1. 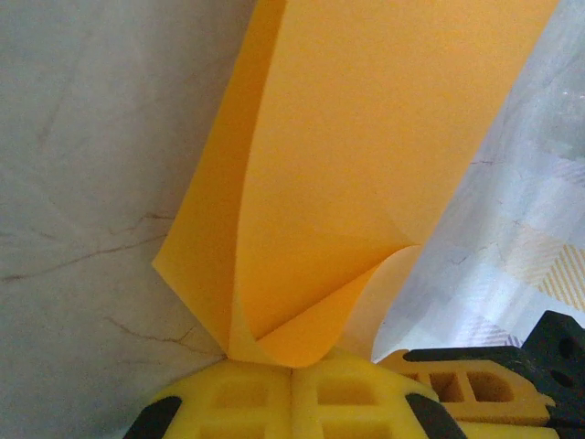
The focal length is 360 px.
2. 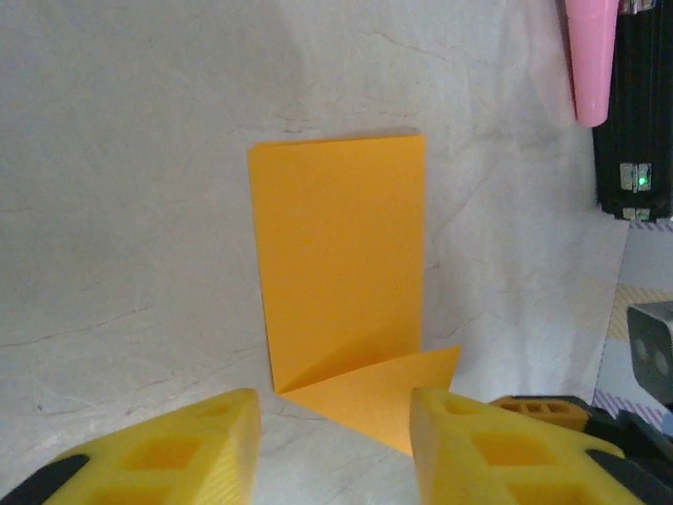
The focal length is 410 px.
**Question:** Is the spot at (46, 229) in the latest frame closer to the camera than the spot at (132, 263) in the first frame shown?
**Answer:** No

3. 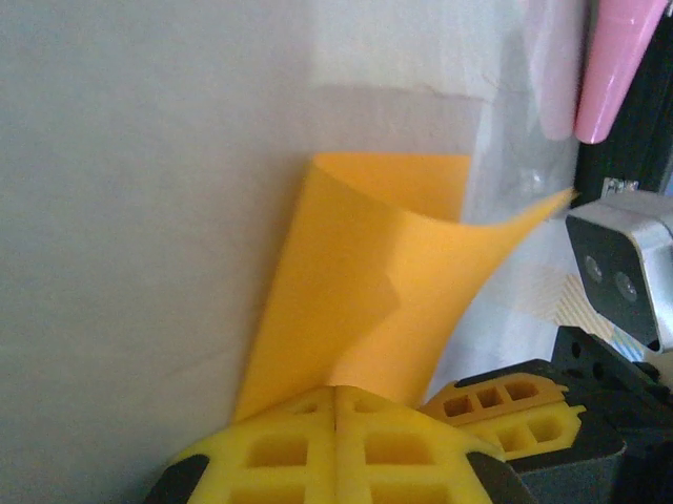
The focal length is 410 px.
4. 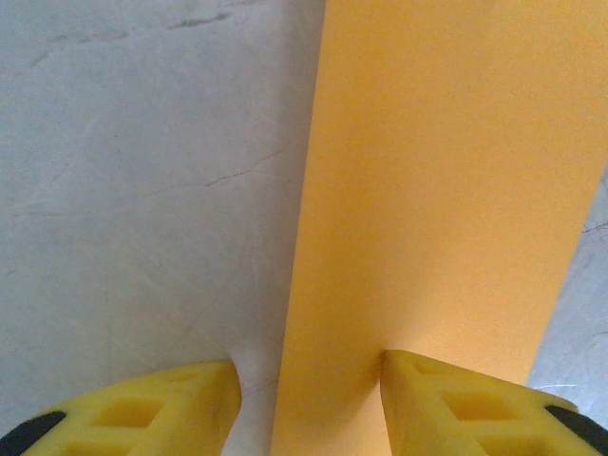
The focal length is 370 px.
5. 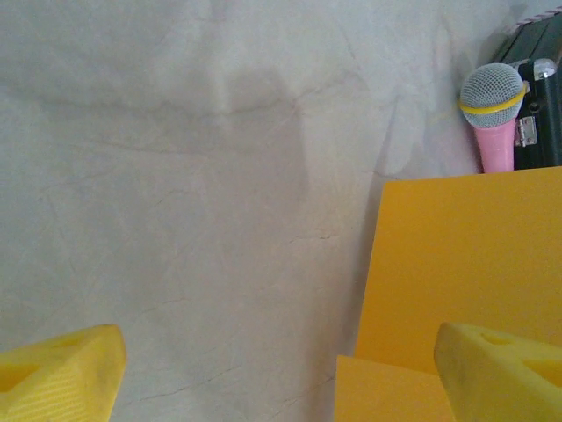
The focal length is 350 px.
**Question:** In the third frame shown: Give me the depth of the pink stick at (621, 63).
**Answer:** 0.237 m

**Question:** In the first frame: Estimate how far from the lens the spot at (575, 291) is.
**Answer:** 0.534 m

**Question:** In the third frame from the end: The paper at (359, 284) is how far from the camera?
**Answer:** 0.098 m

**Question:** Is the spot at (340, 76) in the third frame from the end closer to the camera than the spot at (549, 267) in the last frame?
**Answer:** Yes

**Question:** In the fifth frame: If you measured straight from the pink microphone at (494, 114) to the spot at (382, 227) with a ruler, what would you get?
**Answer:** 0.194 m

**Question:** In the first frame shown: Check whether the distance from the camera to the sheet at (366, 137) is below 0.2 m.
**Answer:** Yes

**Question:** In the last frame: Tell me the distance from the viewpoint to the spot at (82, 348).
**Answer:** 0.076 m

